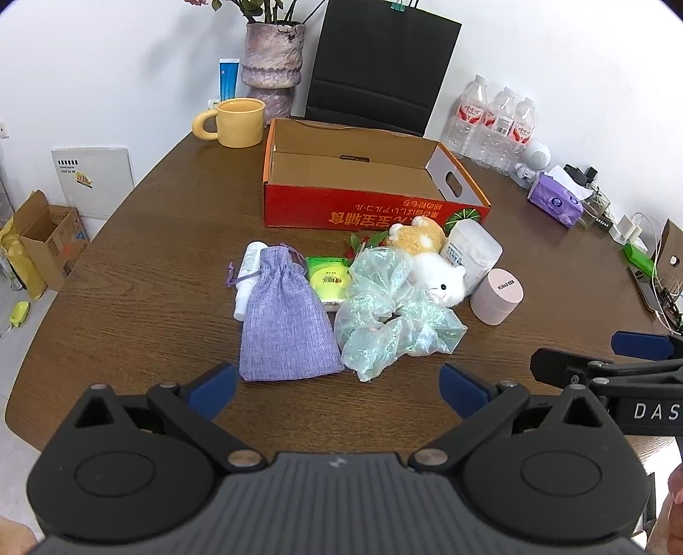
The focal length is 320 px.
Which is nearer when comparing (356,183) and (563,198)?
(356,183)

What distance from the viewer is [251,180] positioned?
48.4 centimetres

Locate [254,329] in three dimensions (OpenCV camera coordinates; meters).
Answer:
(-0.079, 0.040, 0.291)

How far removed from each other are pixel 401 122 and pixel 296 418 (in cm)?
58.5

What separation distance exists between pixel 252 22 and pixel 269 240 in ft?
1.553

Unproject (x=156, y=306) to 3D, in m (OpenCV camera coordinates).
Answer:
(-0.200, 0.021, 0.310)

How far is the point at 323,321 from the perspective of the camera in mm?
309

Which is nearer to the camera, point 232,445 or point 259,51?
point 232,445

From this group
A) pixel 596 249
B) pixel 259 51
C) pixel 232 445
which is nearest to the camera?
pixel 232 445

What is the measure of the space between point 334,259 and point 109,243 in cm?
30.9

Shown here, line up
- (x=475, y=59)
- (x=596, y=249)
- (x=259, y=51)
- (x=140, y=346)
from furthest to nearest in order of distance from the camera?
(x=596, y=249)
(x=475, y=59)
(x=259, y=51)
(x=140, y=346)

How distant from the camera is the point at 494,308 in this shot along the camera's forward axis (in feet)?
1.177

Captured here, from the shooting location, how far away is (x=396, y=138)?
55.9cm

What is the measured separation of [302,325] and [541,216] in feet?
2.099

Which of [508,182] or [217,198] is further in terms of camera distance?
[508,182]

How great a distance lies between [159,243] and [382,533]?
41.9cm

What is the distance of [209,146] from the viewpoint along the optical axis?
541 millimetres

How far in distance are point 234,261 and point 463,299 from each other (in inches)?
10.95

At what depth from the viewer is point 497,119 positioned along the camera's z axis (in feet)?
2.023

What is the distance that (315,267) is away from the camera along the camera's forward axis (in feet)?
1.177

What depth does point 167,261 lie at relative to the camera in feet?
1.154

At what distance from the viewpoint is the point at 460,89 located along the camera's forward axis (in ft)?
2.031

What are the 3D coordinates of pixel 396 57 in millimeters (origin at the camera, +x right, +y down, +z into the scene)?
(111, -438, 487)
